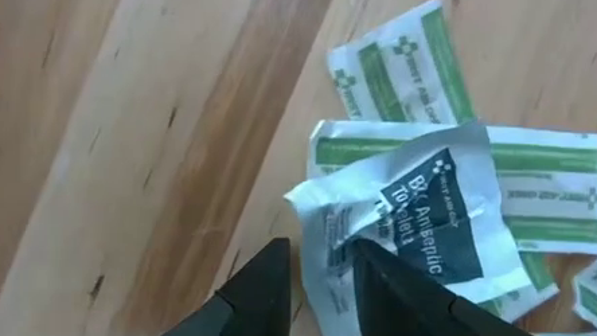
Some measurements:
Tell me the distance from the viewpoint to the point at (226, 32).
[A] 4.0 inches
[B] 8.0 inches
[A]
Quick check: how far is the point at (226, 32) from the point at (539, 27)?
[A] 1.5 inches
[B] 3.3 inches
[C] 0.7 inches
[B]
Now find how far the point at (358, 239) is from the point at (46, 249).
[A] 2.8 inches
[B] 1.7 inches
[A]
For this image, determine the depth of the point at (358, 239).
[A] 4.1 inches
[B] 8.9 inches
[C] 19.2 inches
[A]
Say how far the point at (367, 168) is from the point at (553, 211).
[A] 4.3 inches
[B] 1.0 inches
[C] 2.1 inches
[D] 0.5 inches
[C]
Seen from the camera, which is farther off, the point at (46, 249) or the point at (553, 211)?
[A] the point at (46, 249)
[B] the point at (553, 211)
[B]
